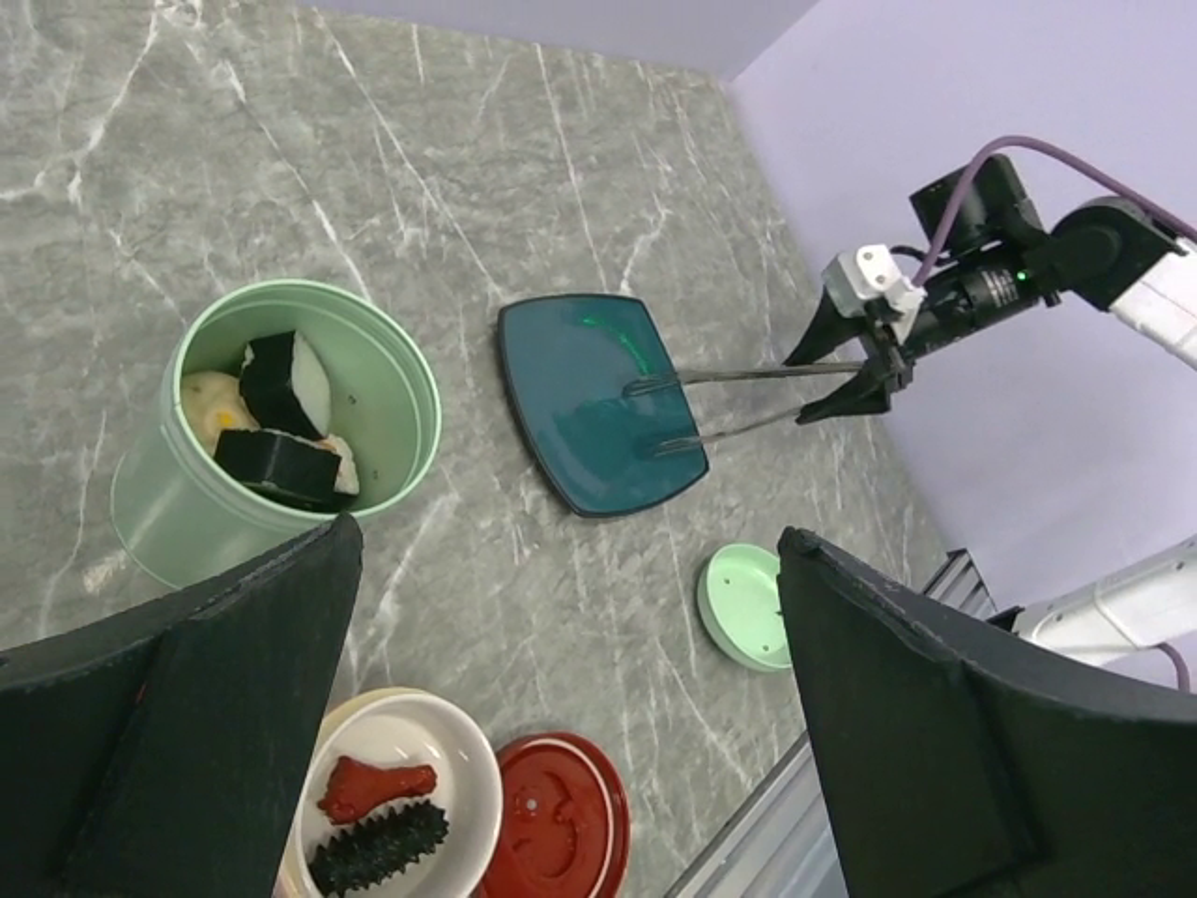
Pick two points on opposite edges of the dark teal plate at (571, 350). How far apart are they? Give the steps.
True size ≈ 18.6 cm
Edges: (556, 297), (641, 509)
Size in pixels = √((641 - 556)² + (509 - 297)²) = 228 px
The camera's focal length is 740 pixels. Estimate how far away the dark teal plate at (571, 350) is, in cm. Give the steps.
Distance = focal length × true size / size in pixels = 740 × 18.6 / 228 = 60.4 cm
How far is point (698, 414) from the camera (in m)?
0.698
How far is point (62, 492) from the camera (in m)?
0.356
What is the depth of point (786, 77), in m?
0.952
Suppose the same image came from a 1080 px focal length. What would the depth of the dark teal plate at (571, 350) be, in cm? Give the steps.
Distance = focal length × true size / size in pixels = 1080 × 18.6 / 228 = 88.1 cm
